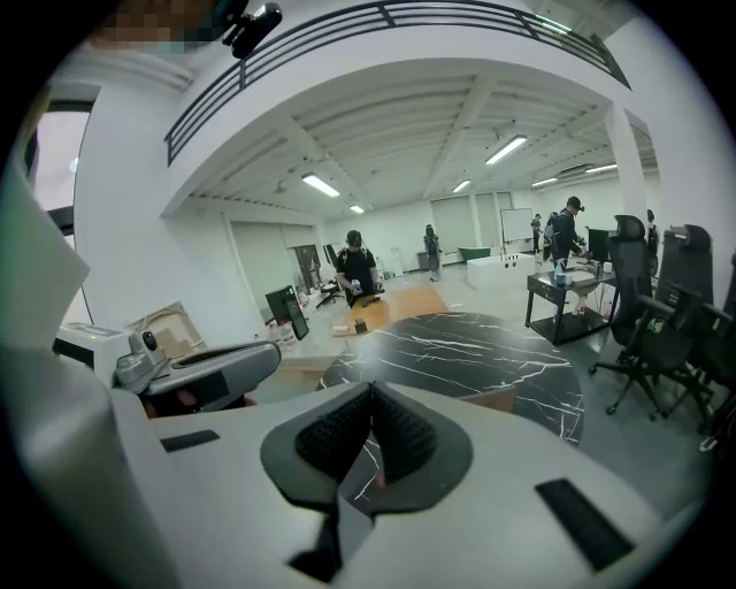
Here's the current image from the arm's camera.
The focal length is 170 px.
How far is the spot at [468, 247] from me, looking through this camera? 5.16 meters
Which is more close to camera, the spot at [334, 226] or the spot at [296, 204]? the spot at [296, 204]
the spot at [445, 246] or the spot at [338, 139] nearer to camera the spot at [338, 139]
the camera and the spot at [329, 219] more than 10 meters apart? nope
